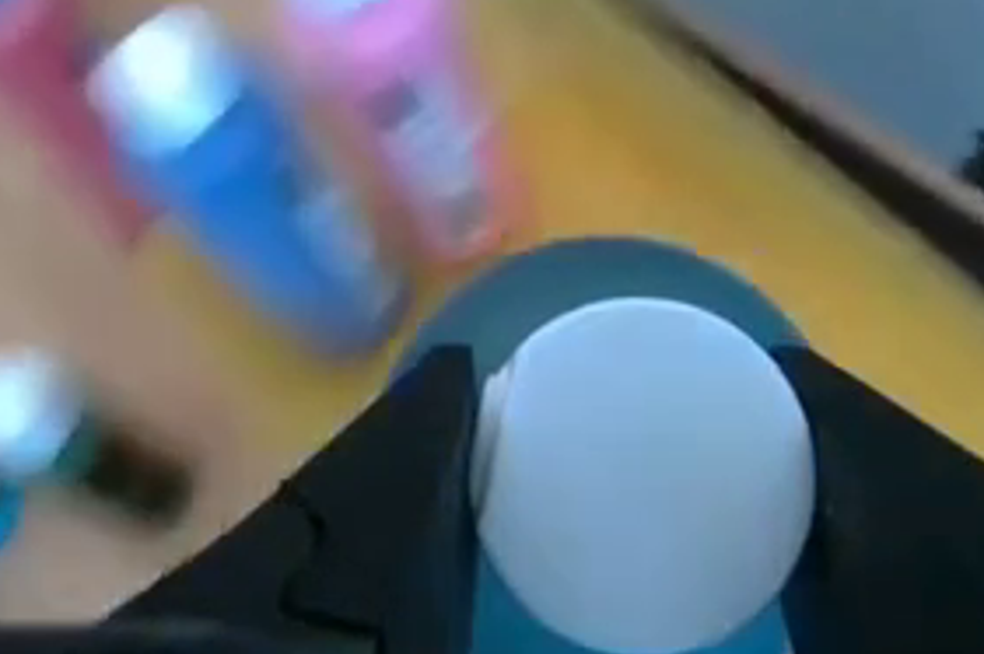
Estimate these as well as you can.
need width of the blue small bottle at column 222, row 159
For the blue small bottle at column 222, row 159, the width is 4.2 centimetres.
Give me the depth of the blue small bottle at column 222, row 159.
From the viewpoint of this photo, the blue small bottle at column 222, row 159 is 31.0 centimetres away.
